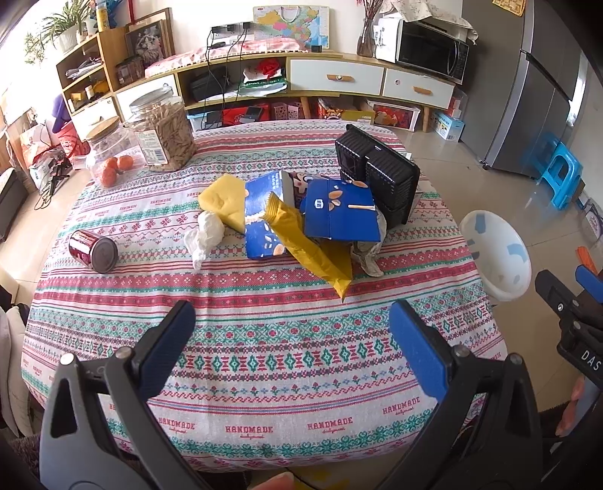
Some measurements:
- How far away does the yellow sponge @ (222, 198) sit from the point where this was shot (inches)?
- Around 11.5 in.
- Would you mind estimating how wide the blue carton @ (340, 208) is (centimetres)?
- Around 7.1 cm.
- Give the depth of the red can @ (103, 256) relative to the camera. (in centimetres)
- Around 23.7 cm.
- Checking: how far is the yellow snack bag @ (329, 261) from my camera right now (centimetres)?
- Around 20.6 cm.
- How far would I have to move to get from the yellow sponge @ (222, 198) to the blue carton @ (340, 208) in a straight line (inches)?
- Around 6.1 in.
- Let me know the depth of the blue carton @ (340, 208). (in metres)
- Around 0.222 m.
